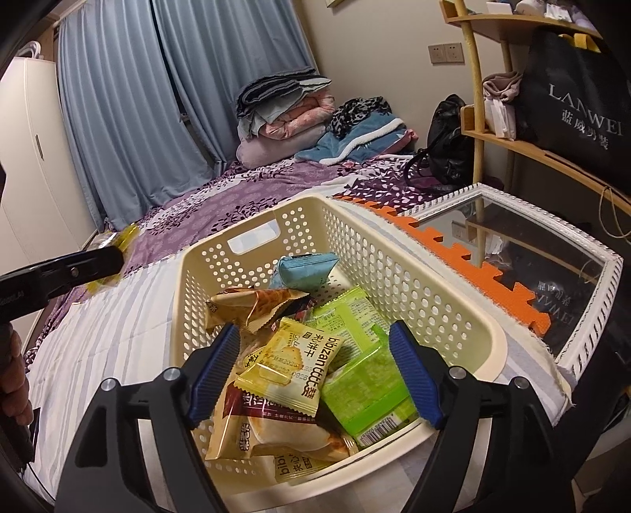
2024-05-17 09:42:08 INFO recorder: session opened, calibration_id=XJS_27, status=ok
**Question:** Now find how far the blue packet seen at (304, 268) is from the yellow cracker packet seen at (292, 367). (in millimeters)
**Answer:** 125 mm.

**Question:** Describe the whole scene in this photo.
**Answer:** A gripper with two dark jaws reaches toward a perforated plastic basket of snack packets in a bedroom. The basket sits on a striped cloth, with a mirror beside it and a purple patterned bed cover behind. Folded bedding, long curtains, a pale wardrobe and a wooden shelf with a black bag fill the background.

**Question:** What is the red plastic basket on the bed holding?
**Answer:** The basket is actually cream-coloured, and it holds wrapped snack packets.

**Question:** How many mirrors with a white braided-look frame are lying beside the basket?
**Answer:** There is one mirror with a white braided-look frame.

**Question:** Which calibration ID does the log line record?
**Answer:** XJS_27

